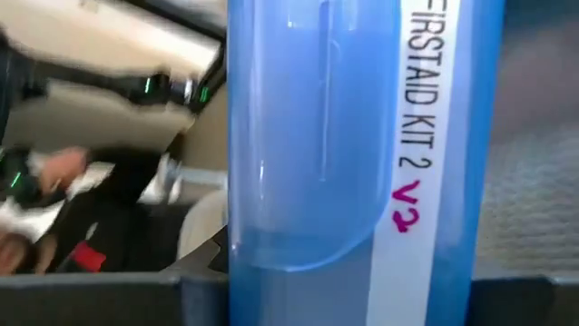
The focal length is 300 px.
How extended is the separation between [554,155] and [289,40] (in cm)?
16.3

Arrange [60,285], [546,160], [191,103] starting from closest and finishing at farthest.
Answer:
[60,285], [546,160], [191,103]

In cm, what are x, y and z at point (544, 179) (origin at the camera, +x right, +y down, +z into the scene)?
(12.8, 0.8, 14.6)

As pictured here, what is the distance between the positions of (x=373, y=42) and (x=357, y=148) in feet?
0.06

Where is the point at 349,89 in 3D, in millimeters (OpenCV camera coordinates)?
(10, -12, 49)

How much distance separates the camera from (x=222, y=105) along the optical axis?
58.2cm

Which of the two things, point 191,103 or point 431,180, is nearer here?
point 431,180

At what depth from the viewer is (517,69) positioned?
165 mm

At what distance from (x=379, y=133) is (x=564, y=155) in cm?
14.9

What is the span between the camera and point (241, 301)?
5.4 centimetres

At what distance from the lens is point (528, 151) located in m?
0.15

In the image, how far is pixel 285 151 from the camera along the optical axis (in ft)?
0.17

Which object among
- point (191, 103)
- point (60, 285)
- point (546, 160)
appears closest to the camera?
point (60, 285)

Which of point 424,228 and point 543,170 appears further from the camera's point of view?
point 543,170

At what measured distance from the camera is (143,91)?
54.2 centimetres

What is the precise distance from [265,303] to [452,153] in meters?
0.04

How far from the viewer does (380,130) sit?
0.05 meters

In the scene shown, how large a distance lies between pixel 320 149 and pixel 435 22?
0.091 feet

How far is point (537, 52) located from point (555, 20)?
1.7 centimetres

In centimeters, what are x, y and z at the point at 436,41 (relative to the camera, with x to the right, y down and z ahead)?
(2.4, -2.0, 4.8)

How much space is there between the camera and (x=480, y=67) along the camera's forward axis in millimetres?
48

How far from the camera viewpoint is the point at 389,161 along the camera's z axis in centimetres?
5.1

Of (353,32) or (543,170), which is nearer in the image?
(353,32)
